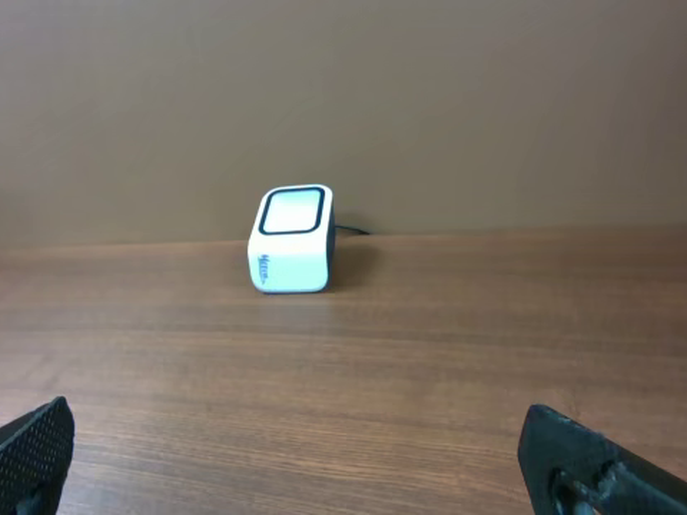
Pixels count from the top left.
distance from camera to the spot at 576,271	499 millimeters.
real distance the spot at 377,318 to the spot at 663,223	370 millimeters.
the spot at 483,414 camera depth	337 millimeters.
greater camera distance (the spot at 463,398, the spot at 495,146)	The spot at 495,146.
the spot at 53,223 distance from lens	726 millimeters.
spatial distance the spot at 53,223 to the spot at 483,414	718 millimeters.
